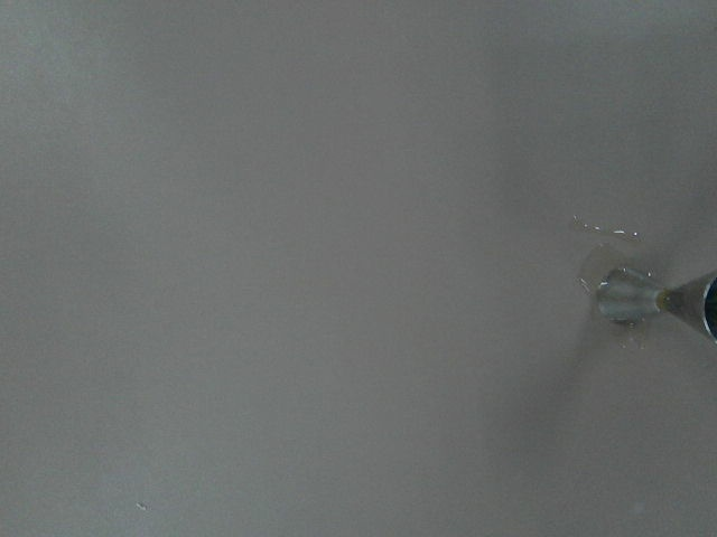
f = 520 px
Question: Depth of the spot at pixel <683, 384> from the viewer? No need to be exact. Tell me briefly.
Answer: Roughly 37 cm from the viewpoint.

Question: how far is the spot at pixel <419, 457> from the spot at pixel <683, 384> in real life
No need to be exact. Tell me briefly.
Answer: Estimated: 19 cm.

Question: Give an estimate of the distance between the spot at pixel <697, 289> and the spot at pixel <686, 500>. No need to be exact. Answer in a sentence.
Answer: I get 19 cm.

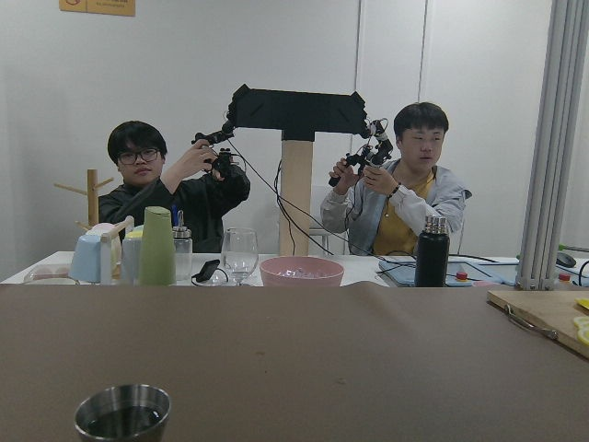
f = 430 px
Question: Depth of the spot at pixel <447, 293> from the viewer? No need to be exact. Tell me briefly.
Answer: Roughly 81 cm from the viewpoint.

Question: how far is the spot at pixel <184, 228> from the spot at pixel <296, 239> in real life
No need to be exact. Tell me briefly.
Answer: Estimated: 49 cm.

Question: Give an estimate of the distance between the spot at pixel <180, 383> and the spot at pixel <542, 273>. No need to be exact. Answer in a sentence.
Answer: I get 72 cm.

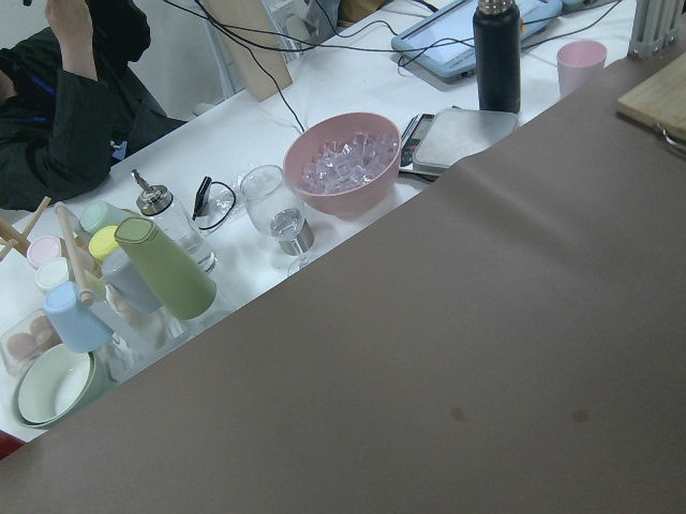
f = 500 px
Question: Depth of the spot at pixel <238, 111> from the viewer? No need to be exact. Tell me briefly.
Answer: Roughly 115 cm from the viewpoint.

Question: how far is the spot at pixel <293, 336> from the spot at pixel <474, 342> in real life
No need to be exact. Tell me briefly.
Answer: Estimated: 21 cm.

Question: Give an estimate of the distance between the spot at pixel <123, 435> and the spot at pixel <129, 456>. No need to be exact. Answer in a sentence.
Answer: I get 3 cm.

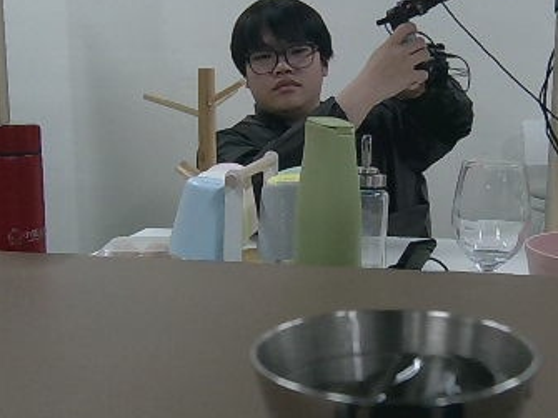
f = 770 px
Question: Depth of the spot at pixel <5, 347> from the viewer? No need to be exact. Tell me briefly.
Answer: Roughly 50 cm from the viewpoint.

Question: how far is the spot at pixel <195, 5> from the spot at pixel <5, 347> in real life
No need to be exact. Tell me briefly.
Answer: Estimated: 224 cm.

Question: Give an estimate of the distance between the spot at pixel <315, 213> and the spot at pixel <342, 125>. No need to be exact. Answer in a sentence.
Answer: I get 9 cm.

